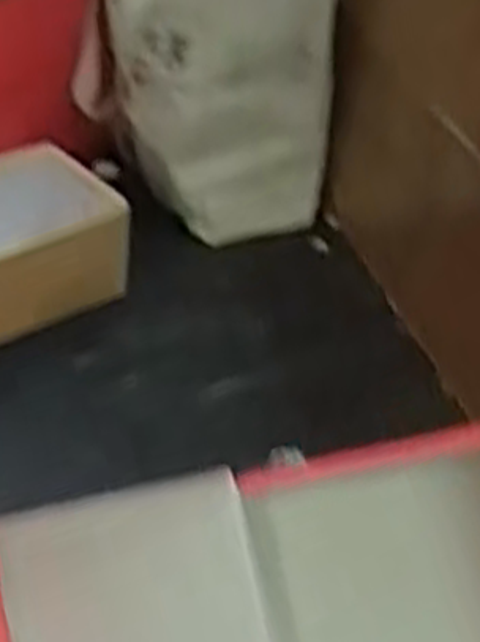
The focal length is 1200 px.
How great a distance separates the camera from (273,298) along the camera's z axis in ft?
3.787

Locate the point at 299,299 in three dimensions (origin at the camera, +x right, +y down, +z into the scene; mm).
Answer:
(55, -19, 1145)

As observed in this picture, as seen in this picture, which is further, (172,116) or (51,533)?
(172,116)

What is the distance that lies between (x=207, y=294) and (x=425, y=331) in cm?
21.6

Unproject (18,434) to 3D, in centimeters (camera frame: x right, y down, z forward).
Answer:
(-18.2, 9.2, 96.9)

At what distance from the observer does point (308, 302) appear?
113.9cm

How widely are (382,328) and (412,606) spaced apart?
1.608ft

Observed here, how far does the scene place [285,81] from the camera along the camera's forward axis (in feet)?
3.705

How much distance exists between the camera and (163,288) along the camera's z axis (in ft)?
3.769

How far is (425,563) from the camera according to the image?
24.74 inches

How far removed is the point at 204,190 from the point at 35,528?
2.345 ft

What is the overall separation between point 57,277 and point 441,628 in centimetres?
48.5

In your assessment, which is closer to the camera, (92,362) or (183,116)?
(92,362)

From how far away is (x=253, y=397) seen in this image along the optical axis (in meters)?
1.029

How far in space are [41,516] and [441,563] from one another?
0.228 metres

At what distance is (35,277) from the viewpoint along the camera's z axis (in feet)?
3.209

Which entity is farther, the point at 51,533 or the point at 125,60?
the point at 125,60

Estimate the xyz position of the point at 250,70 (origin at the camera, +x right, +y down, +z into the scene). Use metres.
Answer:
(0.008, -0.226, 1.121)

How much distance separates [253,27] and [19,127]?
0.951 feet

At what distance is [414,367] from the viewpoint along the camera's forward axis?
1.045m

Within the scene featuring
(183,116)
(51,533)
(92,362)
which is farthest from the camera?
(183,116)

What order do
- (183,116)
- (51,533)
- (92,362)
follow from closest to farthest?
(51,533) → (92,362) → (183,116)

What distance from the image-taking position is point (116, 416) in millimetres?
1008
